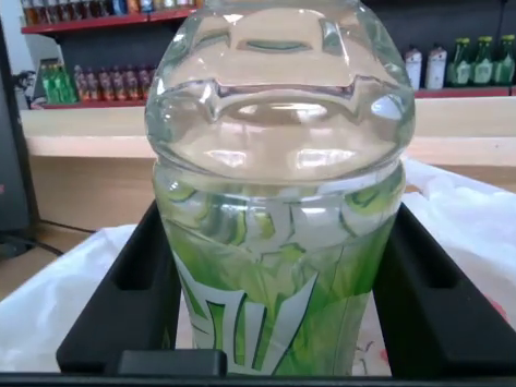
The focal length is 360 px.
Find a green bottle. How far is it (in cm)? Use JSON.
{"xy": [504, 64], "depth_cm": 145.7}
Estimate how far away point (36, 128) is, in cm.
38.1
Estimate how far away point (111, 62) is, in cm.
191.6
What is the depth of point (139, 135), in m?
0.328
